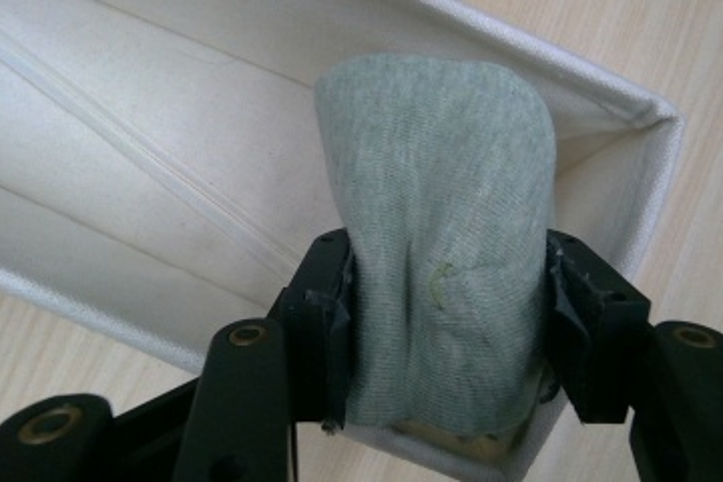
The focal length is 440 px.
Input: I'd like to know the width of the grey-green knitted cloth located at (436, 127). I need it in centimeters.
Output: 4 cm
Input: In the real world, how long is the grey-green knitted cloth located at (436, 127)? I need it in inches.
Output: 3 in
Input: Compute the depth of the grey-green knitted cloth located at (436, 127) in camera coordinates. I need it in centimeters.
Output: 9 cm
